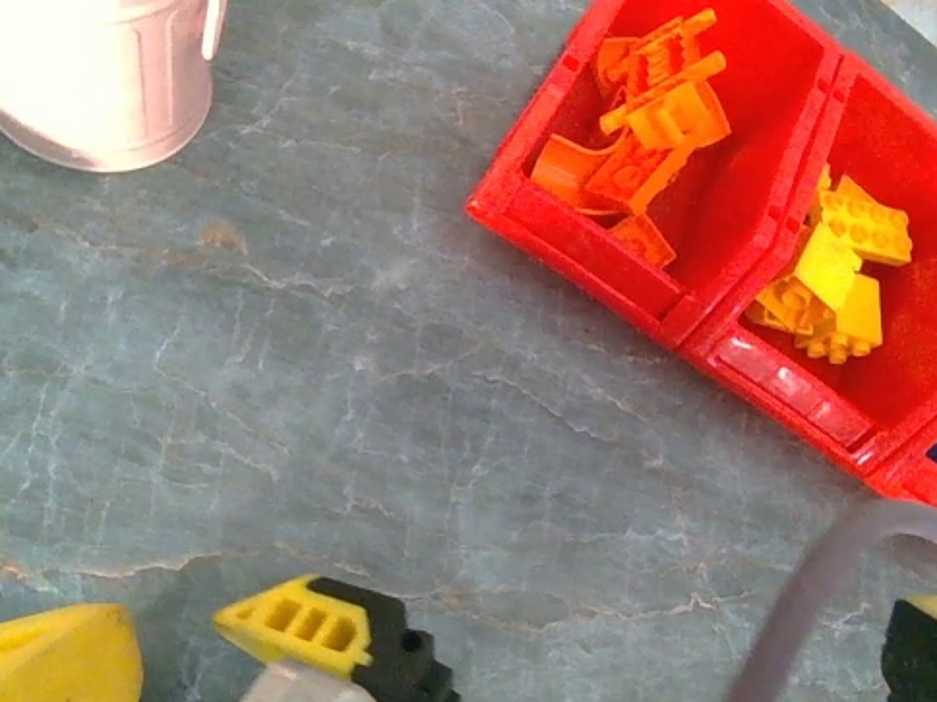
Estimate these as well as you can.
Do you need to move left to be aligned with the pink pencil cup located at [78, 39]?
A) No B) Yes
B) Yes
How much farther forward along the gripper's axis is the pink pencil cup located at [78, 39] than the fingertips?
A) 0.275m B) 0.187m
B) 0.187m
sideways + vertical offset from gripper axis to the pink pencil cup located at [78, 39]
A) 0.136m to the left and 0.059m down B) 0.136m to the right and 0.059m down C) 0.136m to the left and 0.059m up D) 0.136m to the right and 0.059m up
C) 0.136m to the left and 0.059m up
